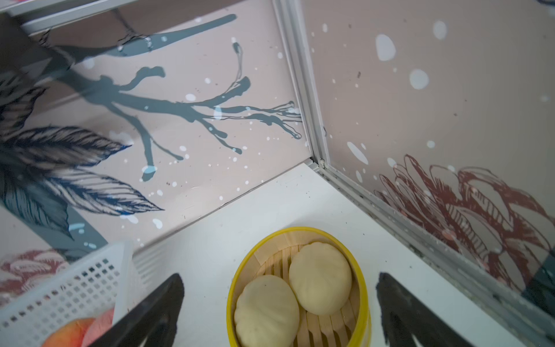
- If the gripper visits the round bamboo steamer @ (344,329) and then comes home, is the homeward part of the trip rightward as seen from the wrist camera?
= no
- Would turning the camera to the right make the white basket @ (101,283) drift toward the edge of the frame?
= yes
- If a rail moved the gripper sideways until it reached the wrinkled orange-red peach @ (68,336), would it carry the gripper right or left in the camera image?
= left
